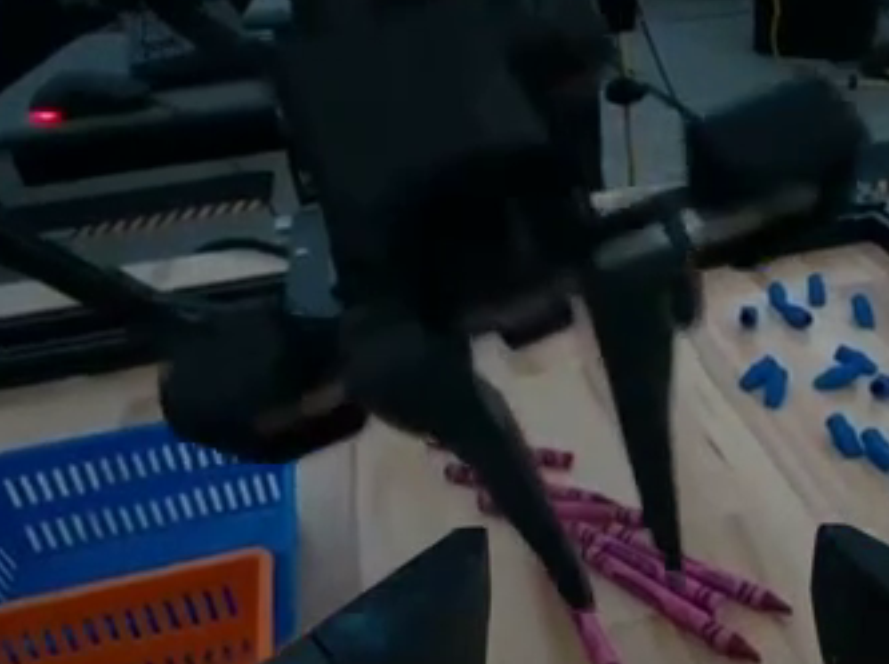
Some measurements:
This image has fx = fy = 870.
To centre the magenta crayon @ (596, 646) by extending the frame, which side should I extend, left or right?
right
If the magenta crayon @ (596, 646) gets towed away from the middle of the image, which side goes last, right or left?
left
